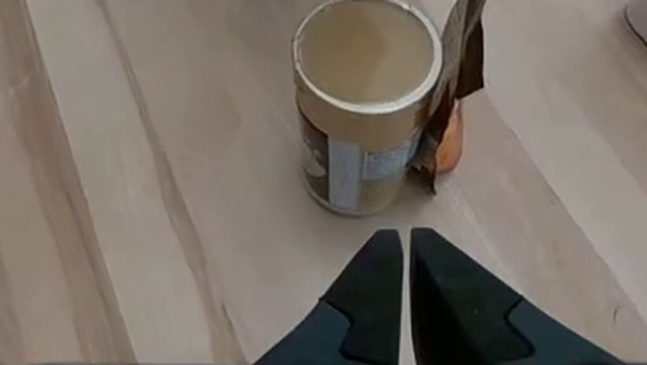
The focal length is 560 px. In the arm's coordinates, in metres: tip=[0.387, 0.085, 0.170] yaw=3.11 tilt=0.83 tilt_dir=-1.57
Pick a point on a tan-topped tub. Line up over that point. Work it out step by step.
Tan-topped tub: at (365, 98)
Going straight down, the gripper lands at: (383, 361)
Error right in the image ≈ -0.008 m
Error up in the image ≈ 0.080 m
Image right, in the arm's axes = (cos(yaw), sin(yaw)) = (cos(3.11), sin(3.11)) = (-1.000, 0.032)
Image up, in the arm's axes = (-sin(yaw), cos(yaw)) = (-0.032, -1.000)
Move = error right * image right + error up * image up = -0.008 * (-1.000, 0.032) + 0.080 * (-0.032, -1.000) = (0.005, -0.080) m
New position = tip + move = (0.387, 0.085) + (0.005, -0.080) = (0.392, 0.005) m
Distance to move = sqrt(0.005^2 + (-0.080)^2) = 0.080 m
Lined up to begin with (within 0.02 m)? 0.080 >= 0.02, so no
